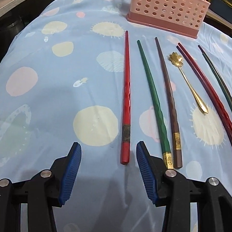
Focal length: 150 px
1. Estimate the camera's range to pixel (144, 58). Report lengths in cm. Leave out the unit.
21.5
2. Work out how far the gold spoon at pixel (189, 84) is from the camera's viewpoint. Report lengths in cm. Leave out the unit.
20.5
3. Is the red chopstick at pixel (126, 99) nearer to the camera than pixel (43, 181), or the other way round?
pixel (43, 181)
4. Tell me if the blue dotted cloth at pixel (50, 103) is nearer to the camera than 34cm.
yes
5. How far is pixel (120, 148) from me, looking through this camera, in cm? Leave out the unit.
14.3
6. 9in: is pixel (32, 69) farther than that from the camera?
no
